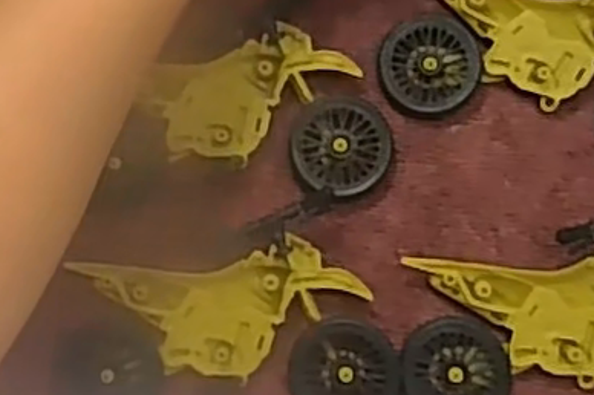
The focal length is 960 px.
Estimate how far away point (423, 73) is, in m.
0.359
